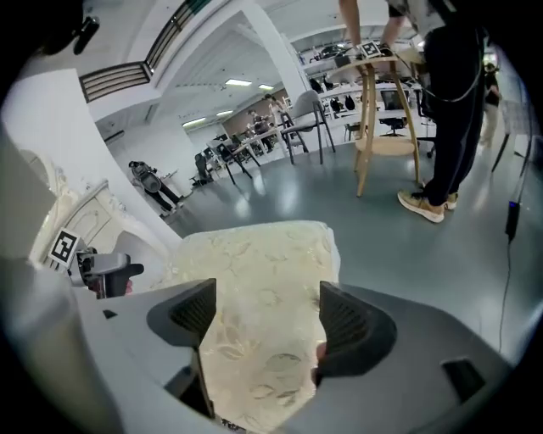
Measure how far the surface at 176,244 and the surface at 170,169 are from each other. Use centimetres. 354.5 centimetres
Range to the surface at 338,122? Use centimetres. 150.5 centimetres
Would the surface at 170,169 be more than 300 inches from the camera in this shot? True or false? False
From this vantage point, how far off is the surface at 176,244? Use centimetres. 93.2 centimetres
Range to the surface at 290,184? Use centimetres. 122.2 centimetres
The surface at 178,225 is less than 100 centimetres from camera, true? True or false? False
